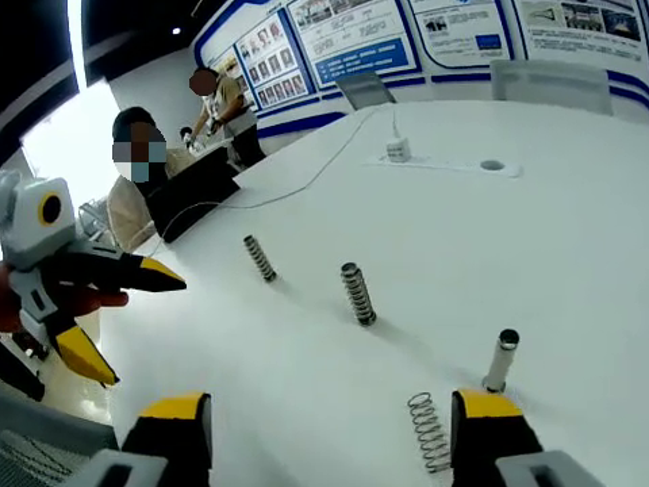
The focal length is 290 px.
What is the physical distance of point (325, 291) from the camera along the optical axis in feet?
0.91

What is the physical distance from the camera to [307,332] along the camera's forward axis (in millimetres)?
240

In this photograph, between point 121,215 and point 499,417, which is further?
point 121,215

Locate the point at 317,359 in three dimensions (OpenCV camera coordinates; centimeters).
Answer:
(-0.6, 9.2, 21.3)

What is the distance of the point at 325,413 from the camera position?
0.17 meters

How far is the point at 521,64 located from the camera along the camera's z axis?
60.8 cm

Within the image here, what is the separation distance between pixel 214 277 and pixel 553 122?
79.3 cm

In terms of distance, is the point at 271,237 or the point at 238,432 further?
the point at 271,237

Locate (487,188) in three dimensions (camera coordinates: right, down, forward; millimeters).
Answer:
(216, -76, 330)

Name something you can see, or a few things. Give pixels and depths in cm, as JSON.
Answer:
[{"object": "loose spring", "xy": [426, 432], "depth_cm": 13.6}, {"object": "bare metal pin", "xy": [499, 360], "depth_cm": 11.8}]

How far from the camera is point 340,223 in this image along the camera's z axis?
0.38m

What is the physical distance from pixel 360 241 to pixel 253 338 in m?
0.16

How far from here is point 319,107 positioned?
2.82 meters

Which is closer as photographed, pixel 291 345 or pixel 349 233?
pixel 291 345

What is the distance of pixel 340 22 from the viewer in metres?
1.96

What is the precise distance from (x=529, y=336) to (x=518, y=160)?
33.7 cm

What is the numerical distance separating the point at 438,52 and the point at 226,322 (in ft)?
7.35

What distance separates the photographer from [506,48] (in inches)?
49.77
